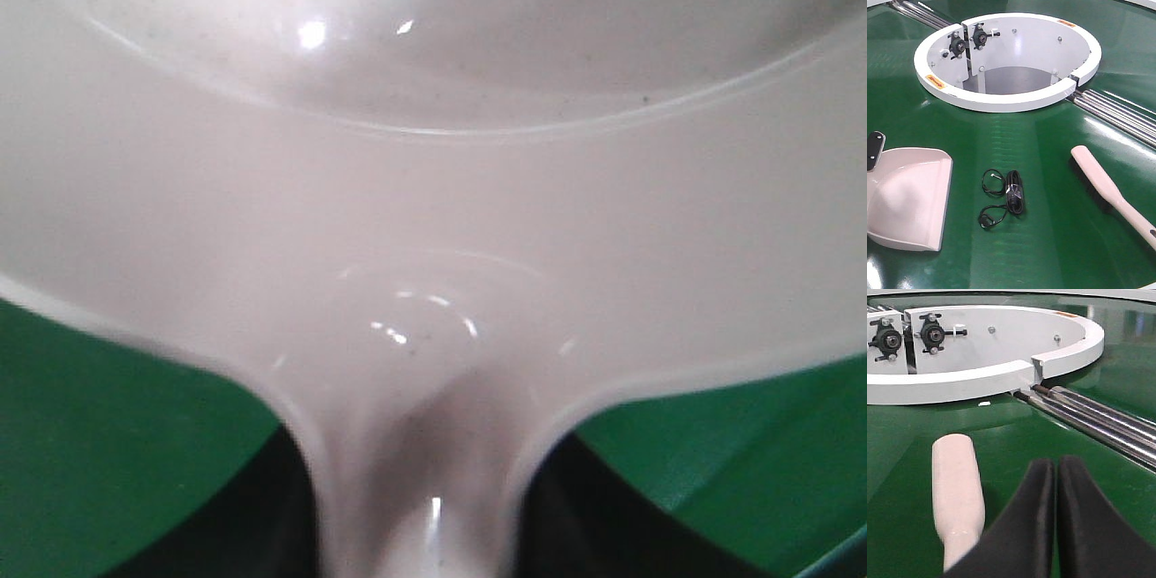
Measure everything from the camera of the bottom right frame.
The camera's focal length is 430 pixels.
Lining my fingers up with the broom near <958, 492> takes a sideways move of 69 millimeters left.
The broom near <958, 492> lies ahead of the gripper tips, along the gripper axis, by 179 millimeters.
